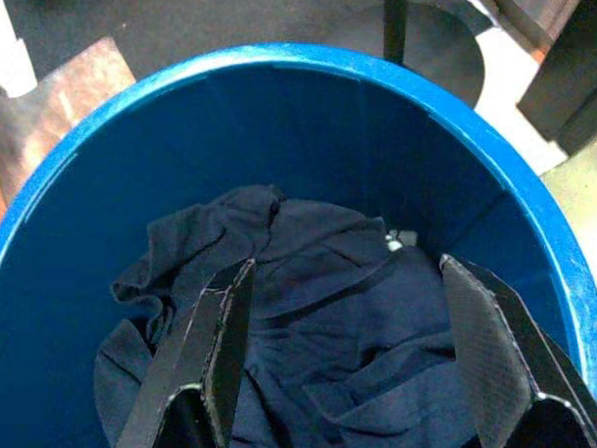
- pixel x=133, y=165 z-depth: 258 millimetres
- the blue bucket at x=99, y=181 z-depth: 250 millimetres
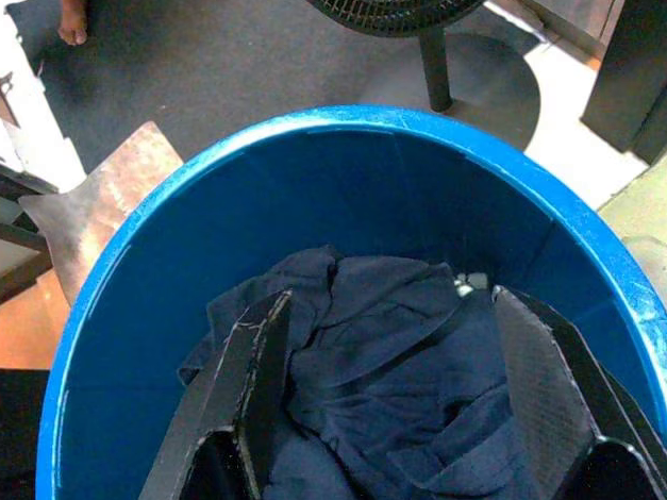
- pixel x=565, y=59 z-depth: 787 millimetres
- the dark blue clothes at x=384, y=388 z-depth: 326 millimetres
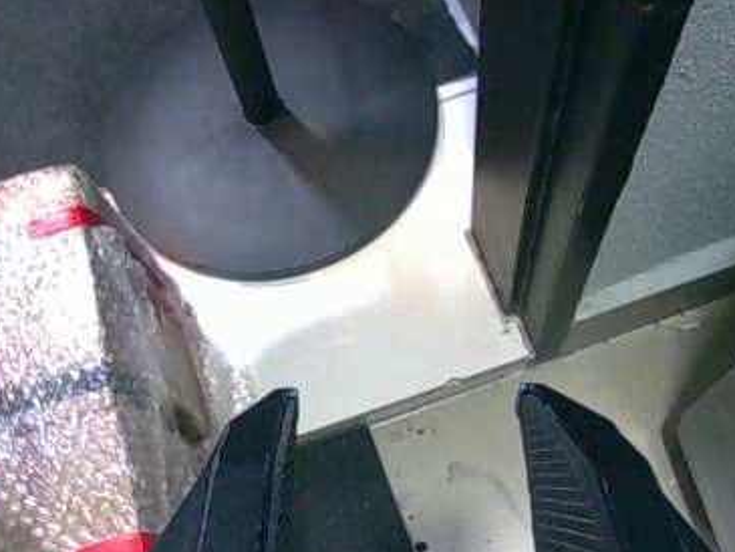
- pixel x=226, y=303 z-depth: 764 millimetres
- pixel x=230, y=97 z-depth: 829 millimetres
